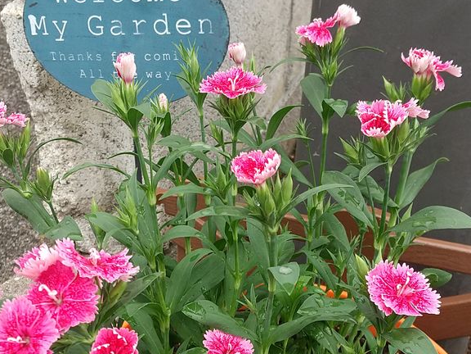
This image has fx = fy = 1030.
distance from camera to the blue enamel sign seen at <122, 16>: 76 cm
